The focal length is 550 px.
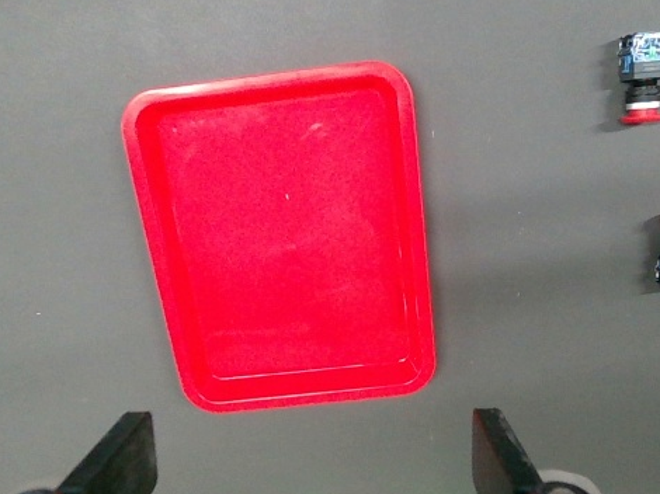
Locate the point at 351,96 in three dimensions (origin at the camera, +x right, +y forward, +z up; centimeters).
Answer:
(2.0, 50.0, 13.9)

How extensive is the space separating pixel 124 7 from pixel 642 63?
0.461m

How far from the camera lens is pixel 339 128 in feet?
1.672

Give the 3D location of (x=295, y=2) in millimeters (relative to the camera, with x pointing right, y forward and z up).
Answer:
(-31, 483, 219)

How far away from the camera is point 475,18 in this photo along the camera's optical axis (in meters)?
0.479

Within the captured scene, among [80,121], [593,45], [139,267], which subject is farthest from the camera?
[139,267]

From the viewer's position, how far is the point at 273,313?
566 millimetres

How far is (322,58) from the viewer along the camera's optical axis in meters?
0.495

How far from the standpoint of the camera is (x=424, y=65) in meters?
0.493

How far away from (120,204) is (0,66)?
16.3 cm

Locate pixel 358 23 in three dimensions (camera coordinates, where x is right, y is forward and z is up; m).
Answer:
(0.026, 0.485, 0.202)

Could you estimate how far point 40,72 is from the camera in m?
0.512

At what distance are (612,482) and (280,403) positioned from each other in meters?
0.391

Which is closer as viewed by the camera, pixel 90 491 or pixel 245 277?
pixel 90 491

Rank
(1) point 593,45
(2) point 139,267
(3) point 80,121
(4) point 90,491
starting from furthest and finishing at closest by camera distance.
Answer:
(2) point 139,267
(3) point 80,121
(1) point 593,45
(4) point 90,491

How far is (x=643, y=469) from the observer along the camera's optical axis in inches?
23.71

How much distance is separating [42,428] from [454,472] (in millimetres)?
467

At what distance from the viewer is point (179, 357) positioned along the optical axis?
1.860 feet

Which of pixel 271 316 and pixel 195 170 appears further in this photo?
pixel 271 316

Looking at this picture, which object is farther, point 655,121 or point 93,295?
point 93,295

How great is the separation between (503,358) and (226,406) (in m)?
0.297

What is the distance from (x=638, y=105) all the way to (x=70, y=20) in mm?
517

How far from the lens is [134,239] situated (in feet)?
1.817
